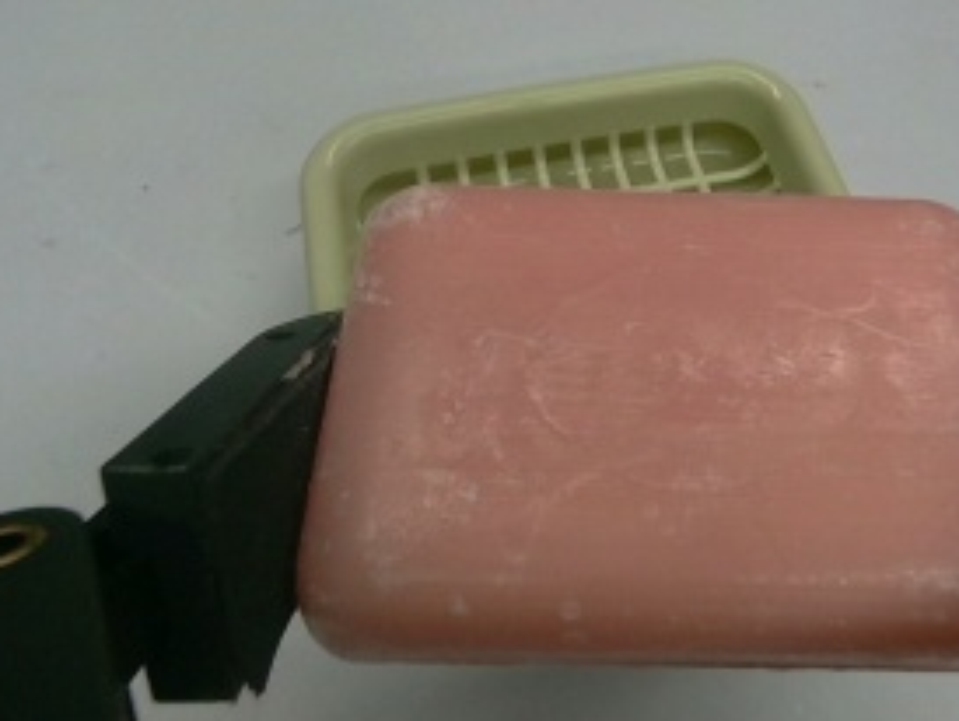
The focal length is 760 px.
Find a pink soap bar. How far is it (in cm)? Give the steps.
Location: (687, 456)
Edge pixels: (690, 664), (697, 199)
Size in pixels = √((697 - 690)² + (664 - 199)²) = 465 px
Real size ≈ 4.8 cm
Depth = focal length · real size / size in pixels = 760 · 4.8 / 465 = 7.8 cm
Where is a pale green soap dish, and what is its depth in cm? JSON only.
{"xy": [687, 127], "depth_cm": 19.7}
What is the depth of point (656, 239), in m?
0.08
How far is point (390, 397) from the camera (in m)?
0.07
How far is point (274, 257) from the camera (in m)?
0.20
